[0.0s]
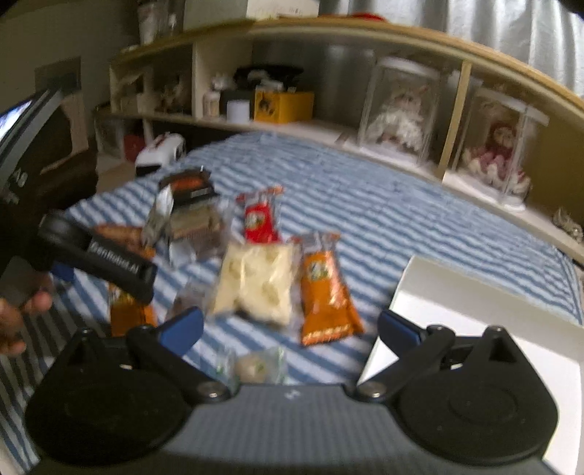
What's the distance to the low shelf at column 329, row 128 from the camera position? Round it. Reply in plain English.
Depth: 0.68 m.

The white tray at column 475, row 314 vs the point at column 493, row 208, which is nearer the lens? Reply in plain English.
The white tray at column 475, row 314 is closer to the camera.

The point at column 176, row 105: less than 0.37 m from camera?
No

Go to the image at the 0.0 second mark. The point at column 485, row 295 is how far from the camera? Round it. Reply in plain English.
The camera is 0.23 m from the point at column 485, row 295.

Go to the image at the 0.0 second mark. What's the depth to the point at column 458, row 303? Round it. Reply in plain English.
The depth is 0.25 m.

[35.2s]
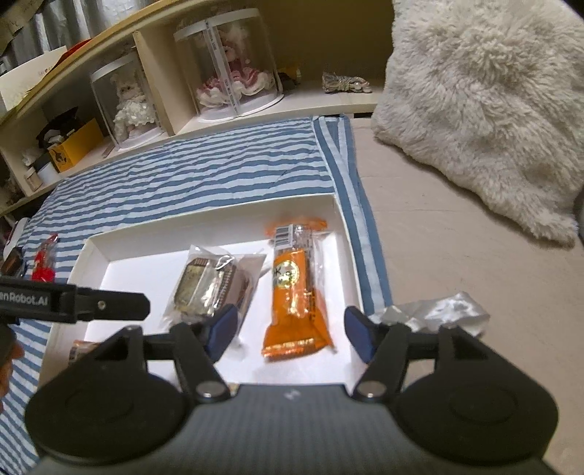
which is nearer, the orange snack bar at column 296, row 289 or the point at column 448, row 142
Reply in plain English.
The orange snack bar at column 296, row 289 is closer.

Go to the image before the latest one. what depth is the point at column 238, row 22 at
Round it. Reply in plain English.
0.48 m, roughly.

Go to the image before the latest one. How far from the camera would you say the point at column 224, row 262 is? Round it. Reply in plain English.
That's 0.25 m.

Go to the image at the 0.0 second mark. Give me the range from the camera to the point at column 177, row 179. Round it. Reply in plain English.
Depth: 0.35 m.

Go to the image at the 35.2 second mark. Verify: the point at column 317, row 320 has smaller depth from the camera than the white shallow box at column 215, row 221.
Yes

